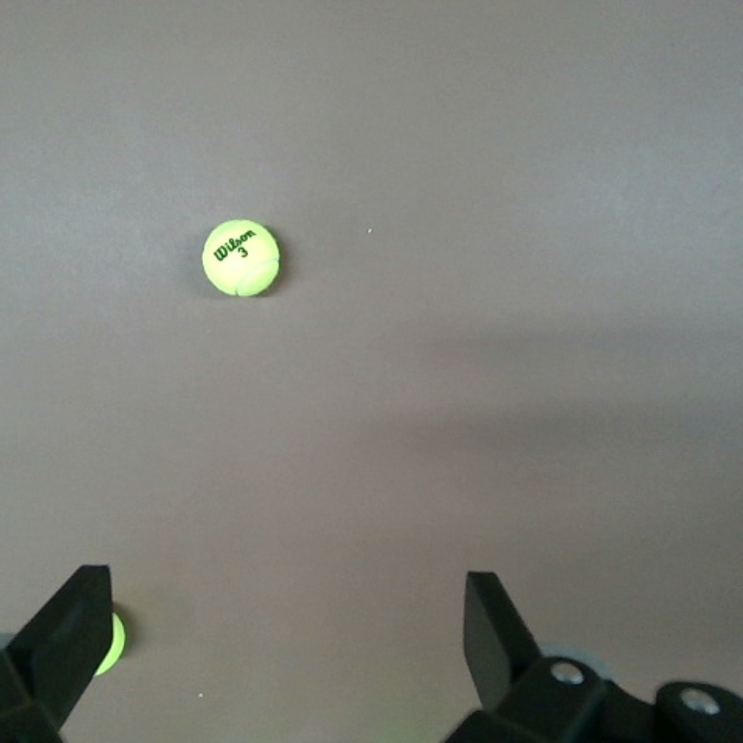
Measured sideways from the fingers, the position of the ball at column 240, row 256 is 6cm left.
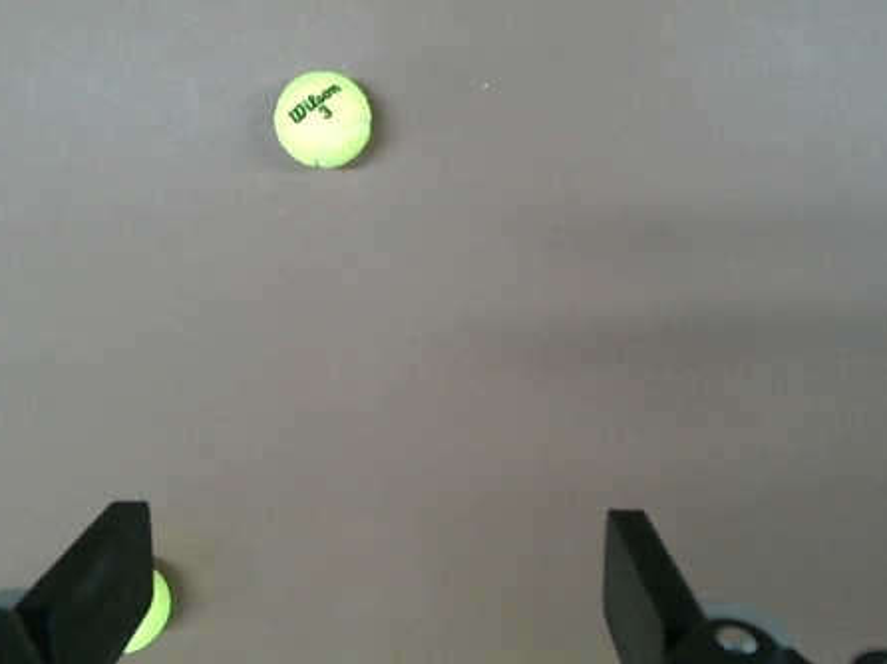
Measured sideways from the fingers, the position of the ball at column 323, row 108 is 6cm left.
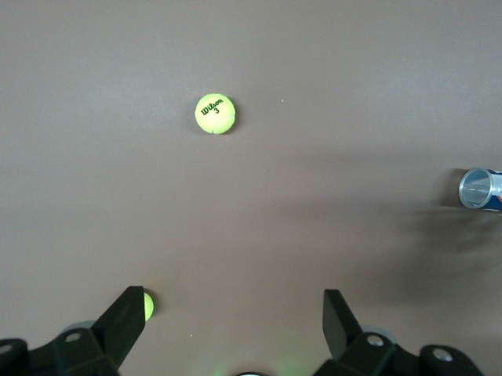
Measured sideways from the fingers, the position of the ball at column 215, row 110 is 5cm left.
